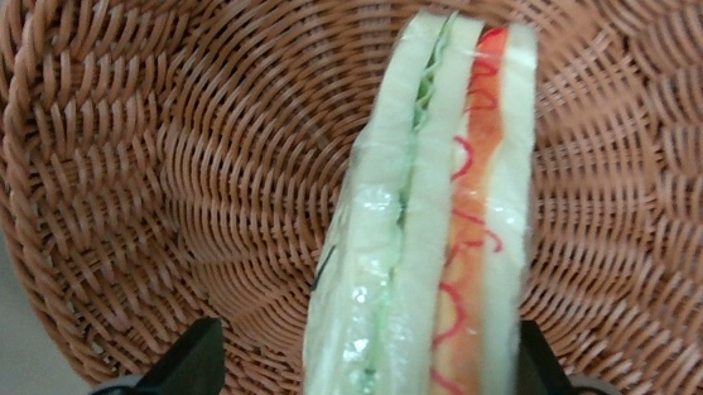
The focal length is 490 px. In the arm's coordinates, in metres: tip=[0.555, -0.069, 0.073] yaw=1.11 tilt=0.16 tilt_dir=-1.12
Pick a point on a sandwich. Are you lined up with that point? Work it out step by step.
Sandwich: pixel (429, 239)
Going straight down, the gripper lands at: (392, 249)
Gap right in the image: about 0.020 m
Gap up in the image: about 0.042 m
Image right, in the arm's axes = (cos(yaw), sin(yaw)) = (cos(1.11), sin(1.11)) = (0.445, 0.896)
Image up, in the arm's axes = (-sin(yaw), cos(yaw)) = (-0.896, 0.445)
Move = gap right * image right + gap up * image up = 0.020 * (0.445, 0.896) + 0.042 * (-0.896, 0.445) = (-0.029, 0.037) m
Goal = tip + move = (0.555, -0.069) + (-0.029, 0.037) = (0.526, -0.032) m
Length of the move = sqrt((-0.029)^2 + 0.037^2) = 0.047 m
Lined up (within 0.02 m)? 0.047 >= 0.02, so no
